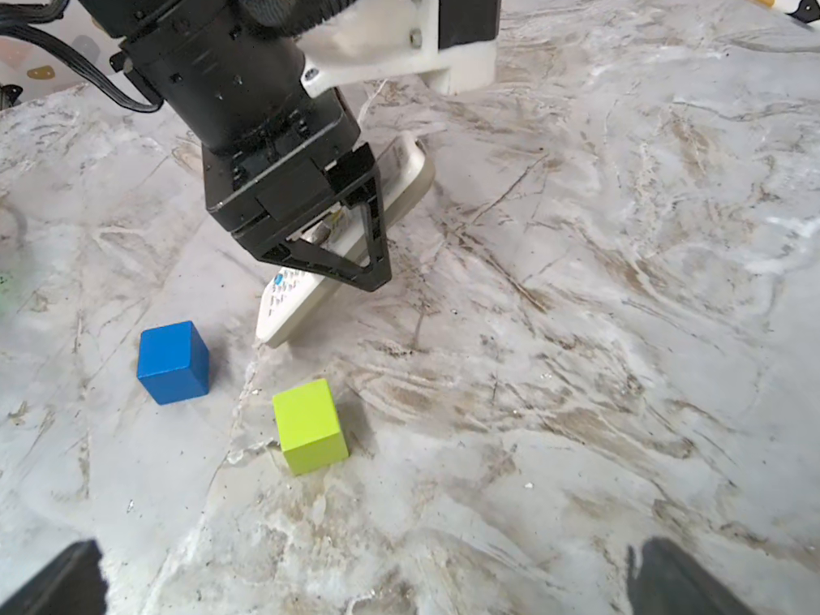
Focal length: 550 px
- fingertip approach offset of the blue cube at pixel (174, 354): 19 cm
- TCP to the yellow-green block along tool axis: 15 cm
